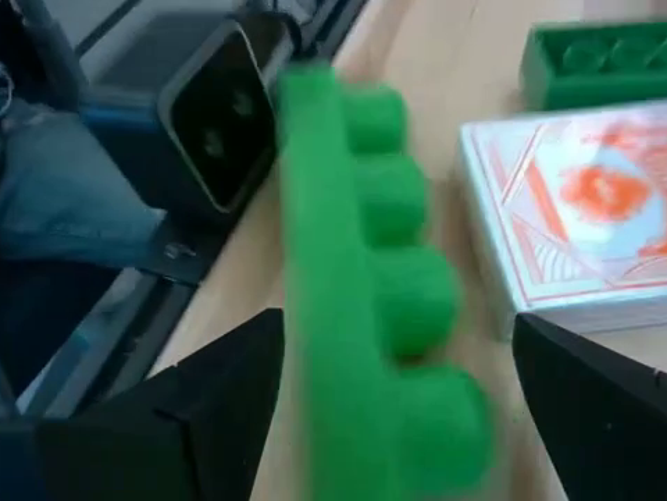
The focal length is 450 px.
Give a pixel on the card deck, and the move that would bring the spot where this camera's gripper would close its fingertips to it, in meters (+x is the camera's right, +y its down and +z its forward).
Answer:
(635, 221), offset (0.064, -0.027, 0.008)

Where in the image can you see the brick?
(378,279)

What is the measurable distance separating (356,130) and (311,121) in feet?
0.057

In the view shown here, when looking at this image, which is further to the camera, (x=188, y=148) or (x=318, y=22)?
(x=318, y=22)

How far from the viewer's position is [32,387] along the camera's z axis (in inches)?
5.16

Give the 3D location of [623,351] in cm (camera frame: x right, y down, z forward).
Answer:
(7.7, 2.7, 11.5)

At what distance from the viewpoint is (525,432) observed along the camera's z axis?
4.24 inches

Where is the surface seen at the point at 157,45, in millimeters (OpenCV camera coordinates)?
(-46, -54, 122)

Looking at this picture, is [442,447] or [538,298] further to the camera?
[538,298]

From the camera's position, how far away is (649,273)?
4.28 inches

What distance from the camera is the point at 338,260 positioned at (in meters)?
0.100

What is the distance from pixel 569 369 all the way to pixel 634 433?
1.7cm

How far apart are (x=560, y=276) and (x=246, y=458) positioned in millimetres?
84

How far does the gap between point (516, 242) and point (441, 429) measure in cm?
5.6

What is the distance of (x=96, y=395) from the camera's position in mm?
127

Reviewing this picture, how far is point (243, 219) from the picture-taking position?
0.154m

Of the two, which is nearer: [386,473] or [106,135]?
[386,473]

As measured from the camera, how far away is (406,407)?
0.283 feet

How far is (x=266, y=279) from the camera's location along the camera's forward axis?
0.140 meters
